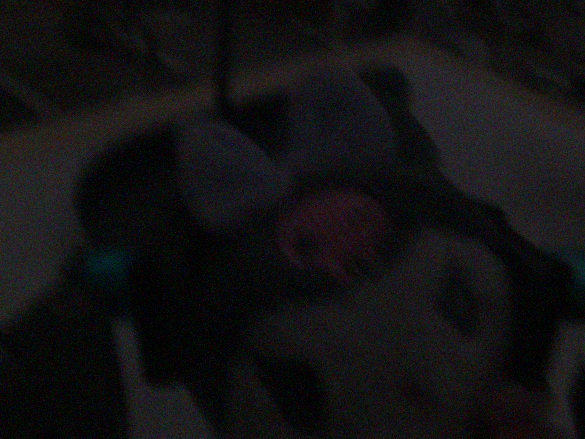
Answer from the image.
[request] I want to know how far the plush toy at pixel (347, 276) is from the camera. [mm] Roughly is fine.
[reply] 76 millimetres.
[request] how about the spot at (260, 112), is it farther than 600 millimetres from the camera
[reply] Nope.
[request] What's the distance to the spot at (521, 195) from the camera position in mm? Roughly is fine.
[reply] 391 millimetres.
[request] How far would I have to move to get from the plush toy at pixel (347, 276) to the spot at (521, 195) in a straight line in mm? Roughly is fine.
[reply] 383 millimetres.
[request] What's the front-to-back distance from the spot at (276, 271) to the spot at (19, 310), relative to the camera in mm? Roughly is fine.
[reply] 154 millimetres.
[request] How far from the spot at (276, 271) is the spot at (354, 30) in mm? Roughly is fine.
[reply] 2620 millimetres.
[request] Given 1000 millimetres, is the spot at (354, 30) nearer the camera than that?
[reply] Nope.
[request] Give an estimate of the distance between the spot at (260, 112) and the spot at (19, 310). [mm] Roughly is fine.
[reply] 259 millimetres.
